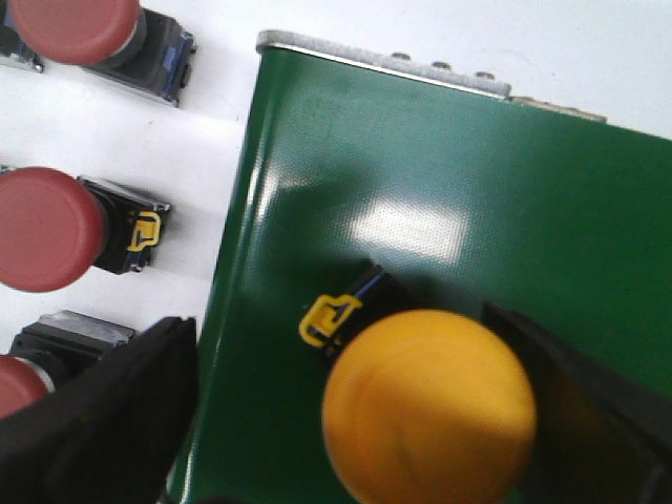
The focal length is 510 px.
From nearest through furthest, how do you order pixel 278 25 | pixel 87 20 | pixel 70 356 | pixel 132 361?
pixel 132 361
pixel 87 20
pixel 70 356
pixel 278 25

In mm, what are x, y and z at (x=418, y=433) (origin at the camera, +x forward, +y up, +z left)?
(93, -37, -15)

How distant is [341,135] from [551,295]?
0.08m

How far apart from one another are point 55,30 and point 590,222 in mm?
174

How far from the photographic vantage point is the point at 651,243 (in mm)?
165

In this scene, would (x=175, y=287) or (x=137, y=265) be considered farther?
(x=175, y=287)

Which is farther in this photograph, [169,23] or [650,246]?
[169,23]

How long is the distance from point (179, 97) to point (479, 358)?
0.18 meters

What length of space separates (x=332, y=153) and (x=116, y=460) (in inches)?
4.17

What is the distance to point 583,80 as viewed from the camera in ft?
0.77

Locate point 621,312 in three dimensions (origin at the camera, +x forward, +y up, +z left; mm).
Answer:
(166, -27, -91)

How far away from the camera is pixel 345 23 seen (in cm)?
23.1

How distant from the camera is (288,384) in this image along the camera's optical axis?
0.17m

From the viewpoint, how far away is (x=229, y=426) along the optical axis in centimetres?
16.6

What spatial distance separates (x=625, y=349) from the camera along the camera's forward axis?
16.6cm

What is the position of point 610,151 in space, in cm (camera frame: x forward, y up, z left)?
(16.3, 2.4, -8.6)

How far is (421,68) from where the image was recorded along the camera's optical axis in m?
0.16

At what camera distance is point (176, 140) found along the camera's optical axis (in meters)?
0.23

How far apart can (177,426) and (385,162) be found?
0.10 metres

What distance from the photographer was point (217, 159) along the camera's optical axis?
231mm

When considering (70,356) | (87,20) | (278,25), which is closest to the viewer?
(87,20)

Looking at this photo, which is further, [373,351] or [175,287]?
[175,287]

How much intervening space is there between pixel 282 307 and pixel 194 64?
0.13m
